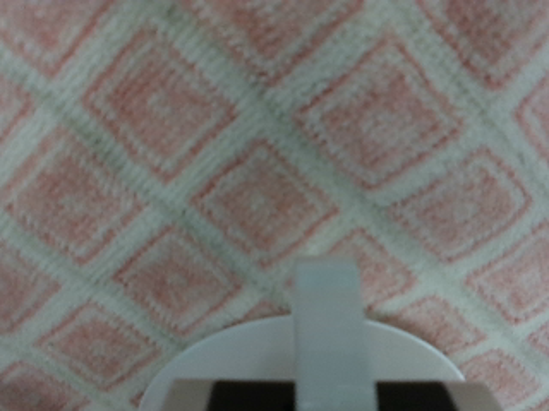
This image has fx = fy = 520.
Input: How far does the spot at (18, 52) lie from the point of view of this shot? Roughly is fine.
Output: 0.07 meters
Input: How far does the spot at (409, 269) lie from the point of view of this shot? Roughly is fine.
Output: 0.09 meters
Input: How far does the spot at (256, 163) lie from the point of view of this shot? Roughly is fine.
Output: 0.08 meters
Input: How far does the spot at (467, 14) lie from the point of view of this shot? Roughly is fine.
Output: 0.07 meters
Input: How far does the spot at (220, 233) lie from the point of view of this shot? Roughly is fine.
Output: 0.09 meters
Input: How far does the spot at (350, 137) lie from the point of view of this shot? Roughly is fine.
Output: 0.08 meters
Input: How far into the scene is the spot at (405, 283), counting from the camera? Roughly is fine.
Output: 0.09 meters
